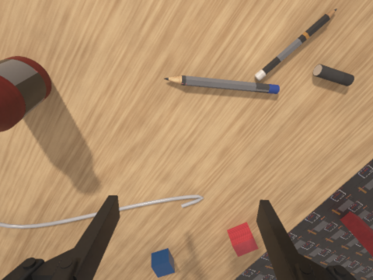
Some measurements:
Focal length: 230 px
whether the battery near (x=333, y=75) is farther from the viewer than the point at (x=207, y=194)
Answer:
no
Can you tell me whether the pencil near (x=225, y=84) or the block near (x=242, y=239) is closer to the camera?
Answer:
the pencil
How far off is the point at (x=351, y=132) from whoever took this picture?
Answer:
roughly 0.327 meters
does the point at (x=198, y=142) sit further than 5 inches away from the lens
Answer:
yes
